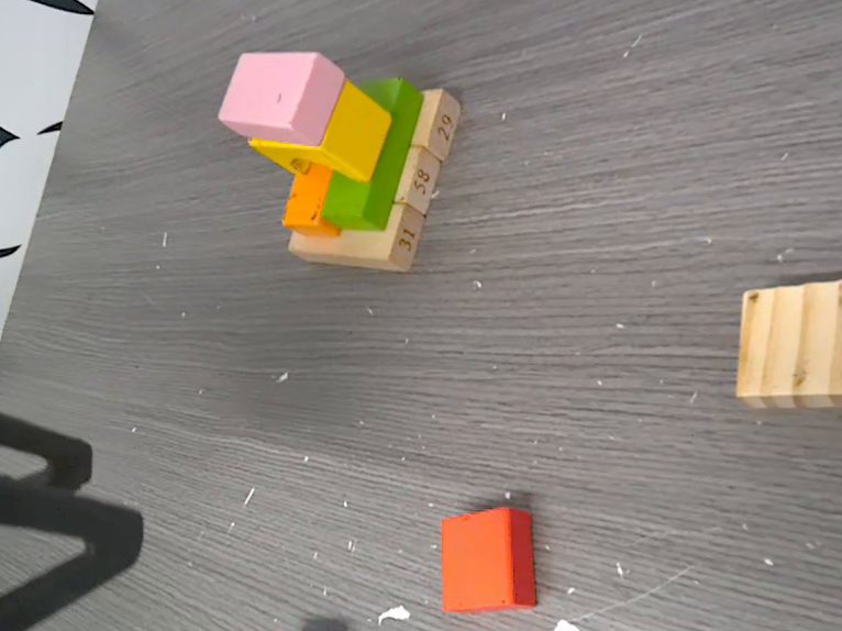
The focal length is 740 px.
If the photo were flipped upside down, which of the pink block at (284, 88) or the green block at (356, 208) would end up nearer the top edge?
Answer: the green block
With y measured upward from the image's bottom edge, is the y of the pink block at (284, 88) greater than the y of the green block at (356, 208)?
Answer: yes
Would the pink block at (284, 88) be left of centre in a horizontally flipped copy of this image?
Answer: no
